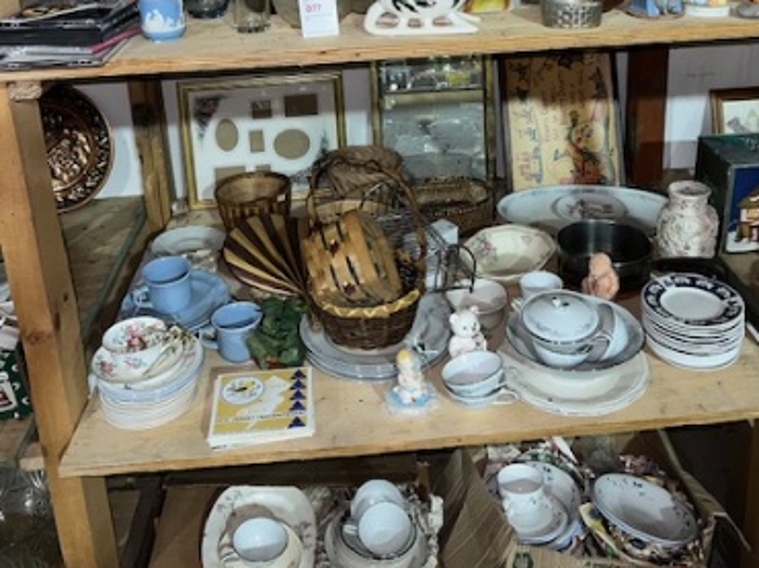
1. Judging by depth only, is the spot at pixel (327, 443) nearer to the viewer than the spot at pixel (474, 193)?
Yes.
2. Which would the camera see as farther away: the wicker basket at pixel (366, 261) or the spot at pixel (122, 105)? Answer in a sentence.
The spot at pixel (122, 105) lies farther out.
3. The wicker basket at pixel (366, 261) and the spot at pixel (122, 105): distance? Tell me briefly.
Straight line: 0.81 m.
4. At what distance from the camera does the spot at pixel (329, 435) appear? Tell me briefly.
Depth: 2.25 m.
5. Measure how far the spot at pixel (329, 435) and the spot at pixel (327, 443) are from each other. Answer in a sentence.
I get 0.02 m.
